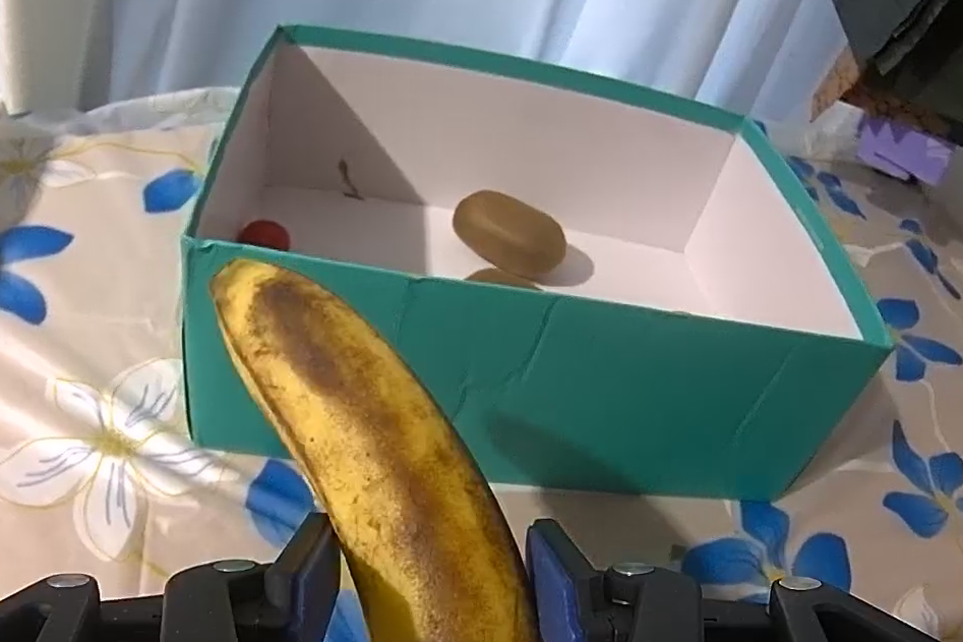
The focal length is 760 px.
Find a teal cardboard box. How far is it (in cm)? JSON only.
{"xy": [530, 381], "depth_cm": 28.1}
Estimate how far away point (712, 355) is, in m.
0.274
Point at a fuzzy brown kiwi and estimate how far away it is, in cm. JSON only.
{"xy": [509, 233], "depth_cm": 41.2}
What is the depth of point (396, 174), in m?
0.452
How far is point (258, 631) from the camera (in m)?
0.092
